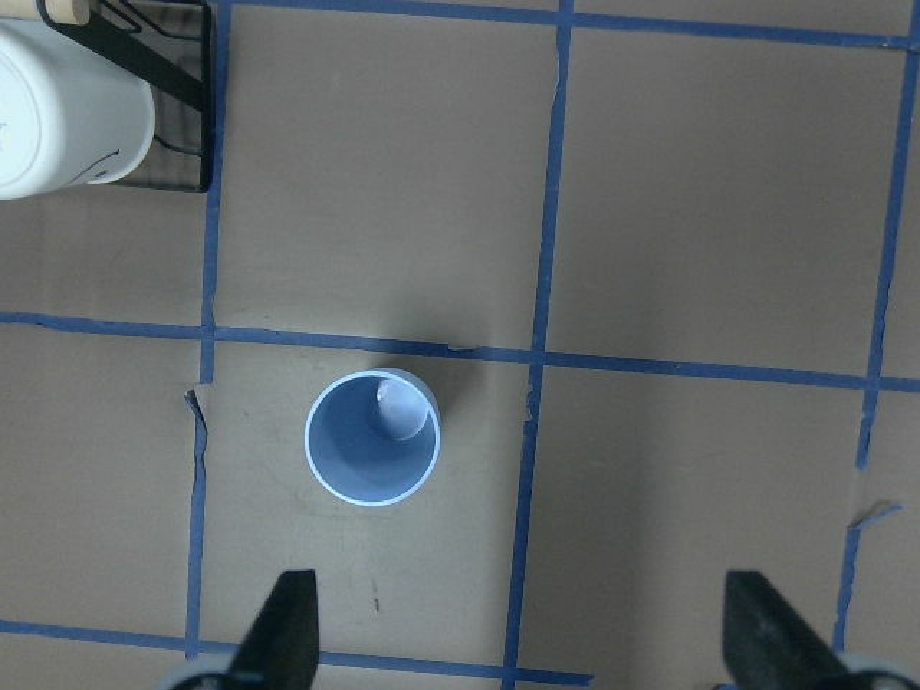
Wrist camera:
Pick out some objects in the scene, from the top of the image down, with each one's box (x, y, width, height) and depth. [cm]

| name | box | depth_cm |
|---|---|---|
| black wire rack | [36, 0, 178, 191] | 46.9 |
| white mug | [0, 19, 155, 181] | 33.8 |
| blue plastic cup | [305, 369, 136, 137] | 48.3 |

